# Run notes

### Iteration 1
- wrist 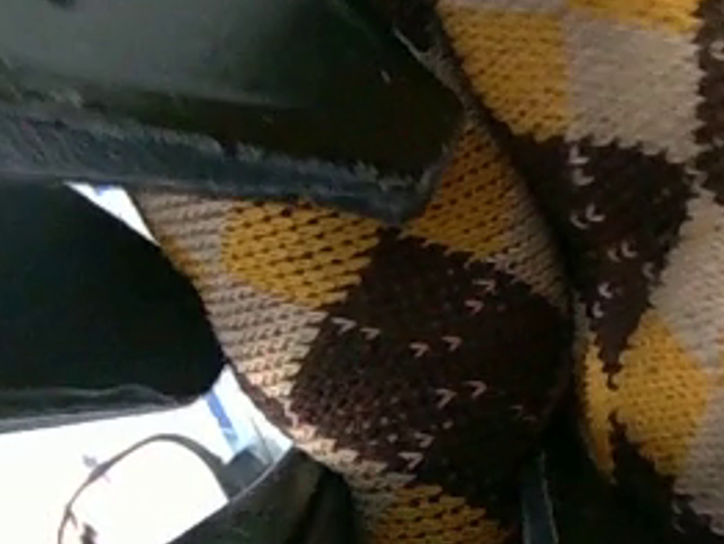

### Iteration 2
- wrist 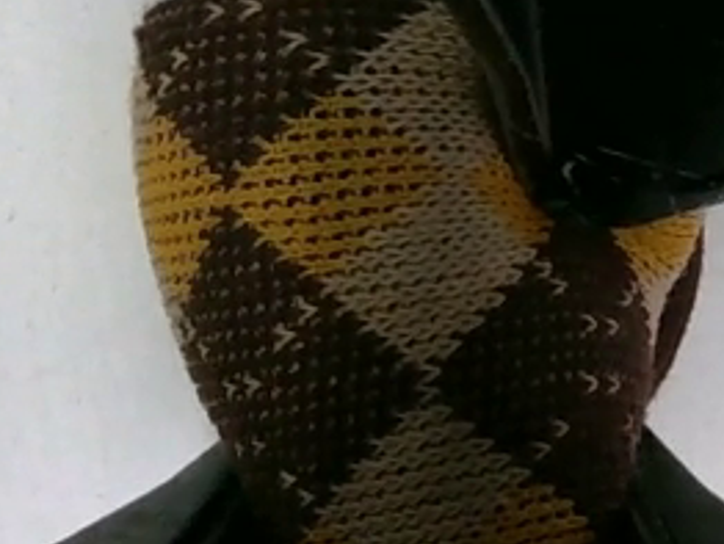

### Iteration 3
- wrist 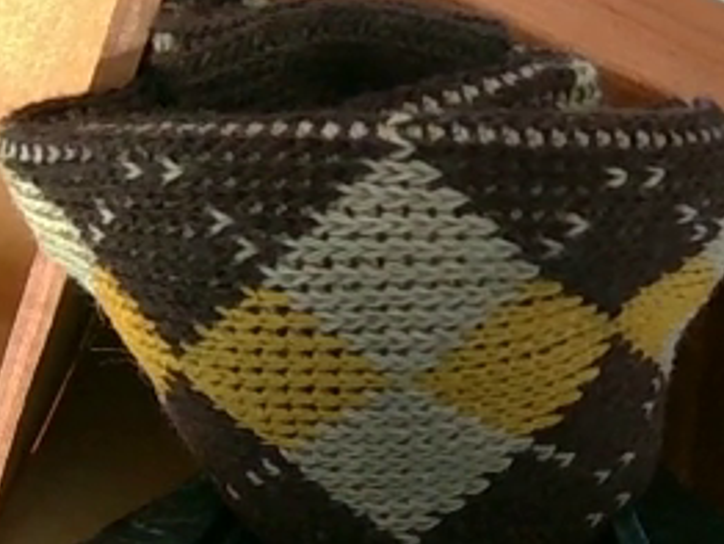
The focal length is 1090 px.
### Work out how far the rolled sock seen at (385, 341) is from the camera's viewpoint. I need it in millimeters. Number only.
75

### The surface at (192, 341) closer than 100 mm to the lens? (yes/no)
Yes.

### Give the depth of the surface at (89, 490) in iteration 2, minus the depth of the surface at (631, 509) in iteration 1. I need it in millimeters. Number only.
60

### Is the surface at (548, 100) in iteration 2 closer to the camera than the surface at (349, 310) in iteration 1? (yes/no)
Yes.

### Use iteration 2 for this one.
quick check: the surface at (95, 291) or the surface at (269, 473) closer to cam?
surface at (269, 473)

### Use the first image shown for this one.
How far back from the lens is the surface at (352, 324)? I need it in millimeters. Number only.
106

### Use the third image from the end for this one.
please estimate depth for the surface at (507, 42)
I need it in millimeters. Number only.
88

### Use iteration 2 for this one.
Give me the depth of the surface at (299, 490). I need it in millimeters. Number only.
103

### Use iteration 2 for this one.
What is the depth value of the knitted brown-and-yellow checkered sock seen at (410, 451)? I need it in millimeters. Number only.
99

